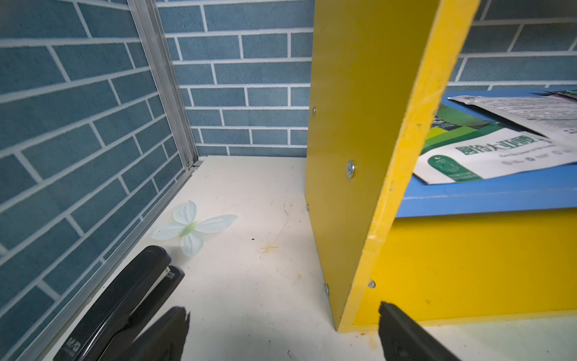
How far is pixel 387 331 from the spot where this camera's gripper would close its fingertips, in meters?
0.04

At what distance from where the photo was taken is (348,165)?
0.13 m

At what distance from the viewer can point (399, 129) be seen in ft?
0.26

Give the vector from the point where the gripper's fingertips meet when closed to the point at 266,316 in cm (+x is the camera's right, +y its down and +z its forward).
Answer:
(-1.5, 6.3, 10.3)

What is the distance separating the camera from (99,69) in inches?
11.70

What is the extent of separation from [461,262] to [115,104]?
0.52 m

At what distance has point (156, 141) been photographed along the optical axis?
0.42 metres

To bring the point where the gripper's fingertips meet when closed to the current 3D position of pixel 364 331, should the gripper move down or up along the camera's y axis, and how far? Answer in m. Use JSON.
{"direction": "down", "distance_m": 0.065}

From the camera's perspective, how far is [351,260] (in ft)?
0.44

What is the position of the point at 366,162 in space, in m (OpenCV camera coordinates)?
(0.045, -0.015, 0.107)

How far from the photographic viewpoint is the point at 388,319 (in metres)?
0.08

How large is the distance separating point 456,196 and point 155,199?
0.48 meters

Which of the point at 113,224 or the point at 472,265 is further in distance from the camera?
the point at 113,224

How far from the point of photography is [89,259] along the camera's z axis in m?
0.29

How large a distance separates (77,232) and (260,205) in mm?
252

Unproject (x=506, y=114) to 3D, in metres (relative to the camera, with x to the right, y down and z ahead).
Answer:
(0.187, -0.062, 0.168)

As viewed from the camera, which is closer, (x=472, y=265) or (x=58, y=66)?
(x=472, y=265)

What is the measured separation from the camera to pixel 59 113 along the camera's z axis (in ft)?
0.82

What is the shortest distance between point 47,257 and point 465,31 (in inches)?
15.85

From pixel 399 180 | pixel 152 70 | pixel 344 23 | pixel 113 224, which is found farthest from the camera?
pixel 152 70

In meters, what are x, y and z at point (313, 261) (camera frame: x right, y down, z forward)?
(0.038, 0.078, 0.248)

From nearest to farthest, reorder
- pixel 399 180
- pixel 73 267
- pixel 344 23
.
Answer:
1. pixel 399 180
2. pixel 344 23
3. pixel 73 267

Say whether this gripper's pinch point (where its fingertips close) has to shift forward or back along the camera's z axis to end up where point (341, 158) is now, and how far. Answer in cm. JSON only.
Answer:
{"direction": "forward", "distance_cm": 5.0}

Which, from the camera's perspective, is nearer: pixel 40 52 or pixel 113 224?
pixel 40 52

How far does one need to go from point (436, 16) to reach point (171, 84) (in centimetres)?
47.5

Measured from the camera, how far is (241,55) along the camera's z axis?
388mm

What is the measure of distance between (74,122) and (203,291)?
0.884ft
